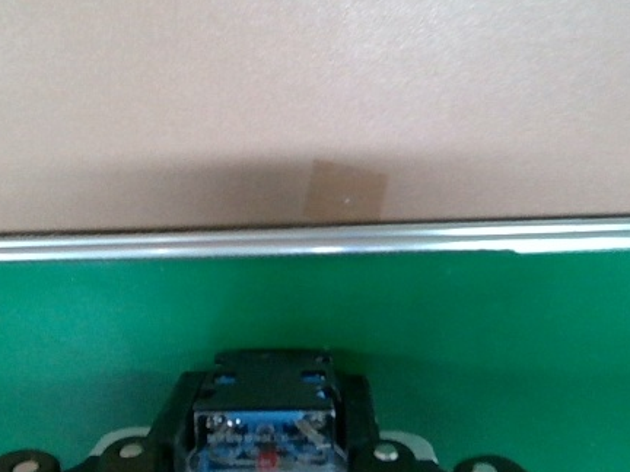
Measured in 3D, the distance from the surface at (366, 276) to the surface at (592, 337) is 2.4in.
From the lens, the surface at (183, 134) is about 8.5in away.
The surface at (209, 64) lies at roughly 8.2in from the camera.
The range from the camera to the surface at (592, 337) is 5.9in.
The surface at (534, 3) and the surface at (414, 201) sit about 3.2in from each other.
Measured in 3D, the distance from the surface at (177, 293) to the surface at (183, 134) is 3.2in.
Between the surface at (366, 276) and the surface at (534, 3), the one closer to the camera is the surface at (366, 276).
Looking at the surface at (177, 293) and the surface at (414, 201), what sits nearer the lens is the surface at (177, 293).
